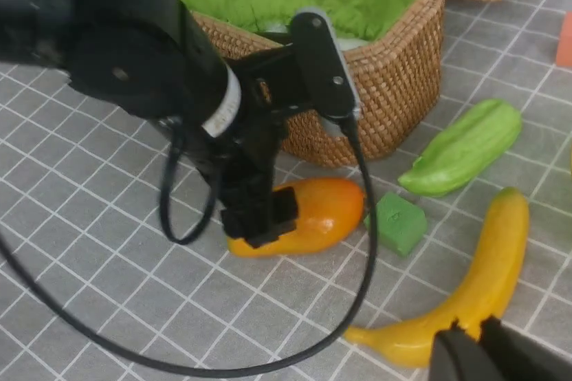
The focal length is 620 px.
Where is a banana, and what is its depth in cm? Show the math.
Position in the image: (487, 276)
Endpoints: (385, 359), (529, 229)
Size in the image = sqrt((529 - 385)^2 + (359 - 229)^2) = 194 px
Physical size: about 15.2 cm
Distance = focal length * physical size / size in the image = 620 * 15.2 / 194 = 48.6 cm
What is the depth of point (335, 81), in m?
0.388
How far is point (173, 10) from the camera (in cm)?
29.4
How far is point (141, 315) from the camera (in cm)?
56.0
